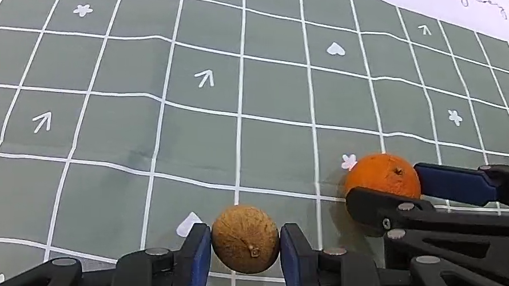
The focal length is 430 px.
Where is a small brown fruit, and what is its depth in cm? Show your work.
Position in the image: (246, 246)
Opposite edges: (245, 205), (245, 274)
Size in the image = 274 - 205 = 69 px
True size ≈ 2.5 cm
Distance = focal length × true size / size in the image = 430 × 2.5 / 69 = 15.6 cm
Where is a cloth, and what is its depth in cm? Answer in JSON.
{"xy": [77, 105], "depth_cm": 24.0}
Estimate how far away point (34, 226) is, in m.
0.195
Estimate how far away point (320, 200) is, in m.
0.243
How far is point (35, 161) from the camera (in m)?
0.215
